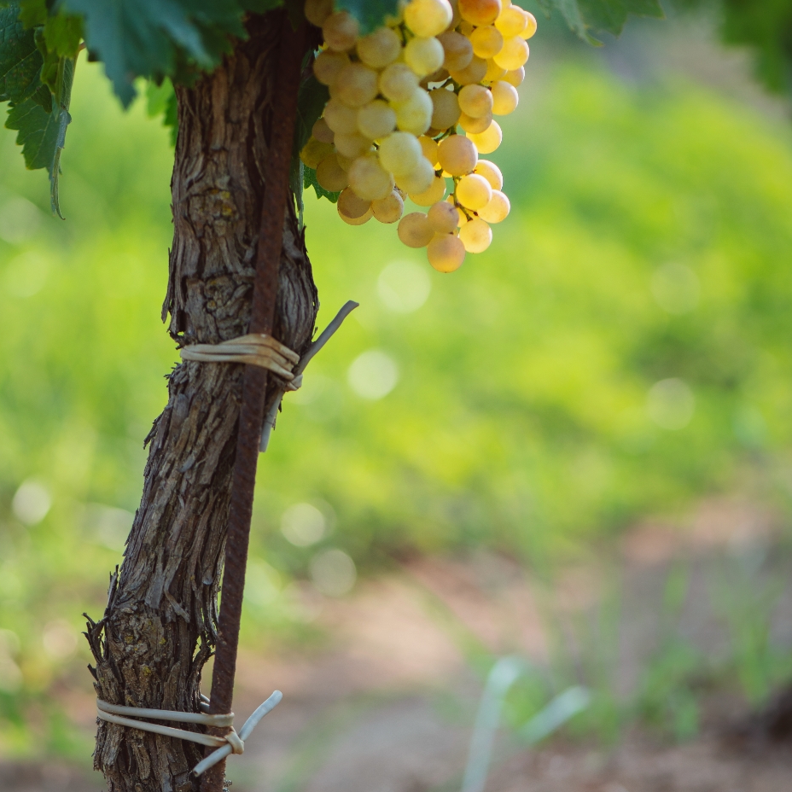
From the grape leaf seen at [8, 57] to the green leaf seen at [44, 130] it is 3 centimetres.
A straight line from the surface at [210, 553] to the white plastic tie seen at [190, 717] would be 6 centimetres long.
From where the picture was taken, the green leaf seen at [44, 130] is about 60 centimetres away.
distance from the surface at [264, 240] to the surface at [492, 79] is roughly 11 centimetres
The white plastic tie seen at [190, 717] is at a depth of 57 centimetres.
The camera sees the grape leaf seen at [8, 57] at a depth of 59 centimetres.
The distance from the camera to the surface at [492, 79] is 57 centimetres.
